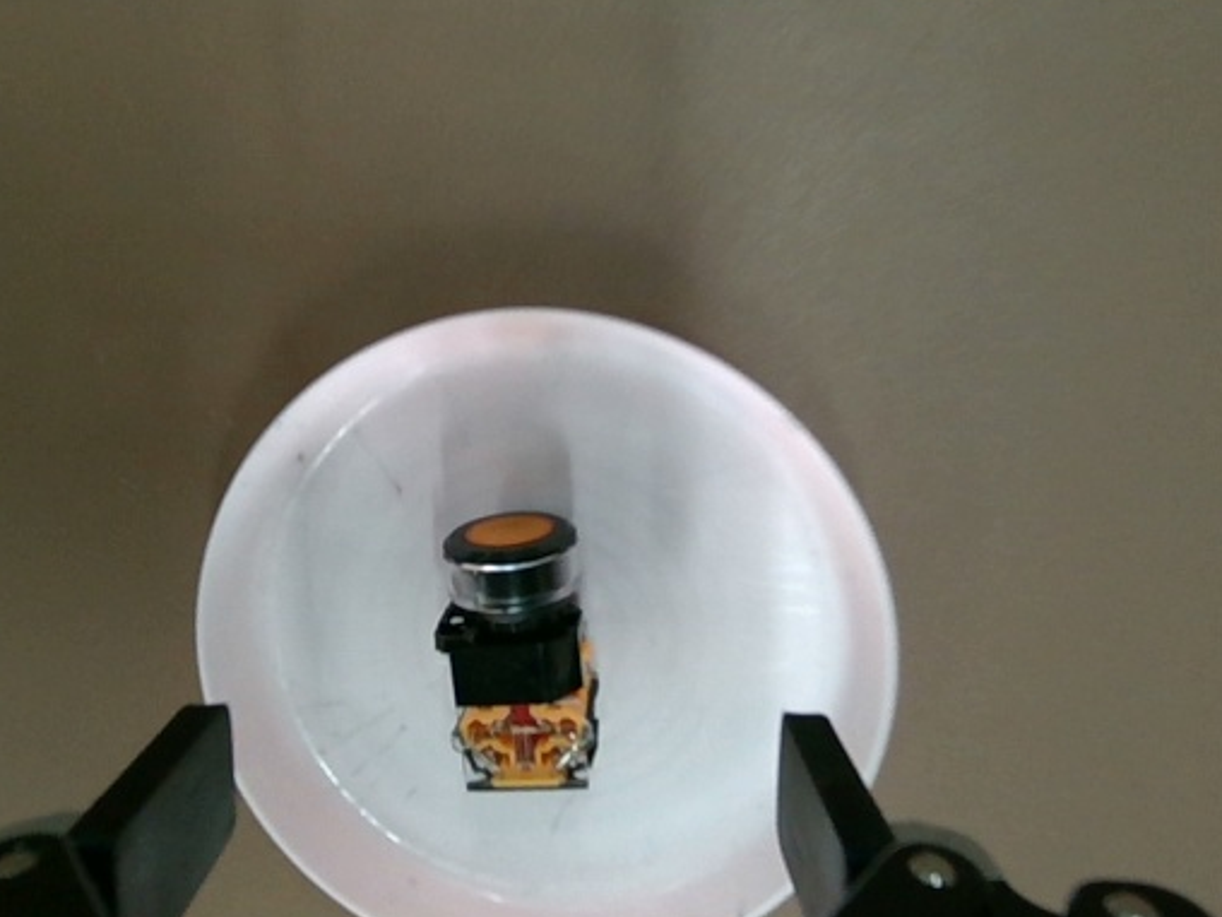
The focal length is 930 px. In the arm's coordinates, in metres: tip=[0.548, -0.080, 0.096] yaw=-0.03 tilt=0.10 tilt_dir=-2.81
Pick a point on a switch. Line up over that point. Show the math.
Switch: pixel (515, 648)
Going straight down, the gripper lands at: (556, 595)
Gap right in the image ≈ -0.011 m
Gap up in the image ≈ -0.013 m
Image right, in the arm's axes = (cos(yaw), sin(yaw)) = (cos(-0.03), sin(-0.03)) = (1.000, -0.030)
Image up, in the arm's axes = (-sin(yaw), cos(yaw)) = (0.030, 1.000)
Move = gap right × image right + gap up × image up = -0.011 × (1.000, -0.030) + (-0.013) × (0.030, 1.000) = (-0.011, -0.013) m
Goal = tip + move = (0.548, -0.080) + (-0.011, -0.013) = (0.537, -0.093) m
Distance to move = √((-0.011)² + (-0.013)²) = 0.017 m
Lined up already (within 0.02 m)? 0.017 < 0.02, so yes
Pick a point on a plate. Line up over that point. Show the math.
Plate: pixel (766, 511)
Going straight down, the gripper lands at: (556, 595)
Gap right in the image ≈ 0.054 m
Gap up in the image ≈ 0.016 m
Image right, in the arm's axes = (cos(yaw), sin(yaw)) = (cos(-0.03), sin(-0.03)) = (1.000, -0.030)
Image up, in the arm's axes = (-sin(yaw), cos(yaw)) = (0.030, 1.000)
Move = gap right × image right + gap up × image up = 0.054 × (1.000, -0.030) + 0.016 × (0.030, 1.000) = (0.054, 0.014) m
Goal = tip + move = (0.548, -0.080) + (0.054, 0.014) = (0.602, -0.066) m
Distance to move = √(0.054² + 0.014²) = 0.056 m
Lined up already (within 0.02 m)? 0.056 ≥ 0.02, so no
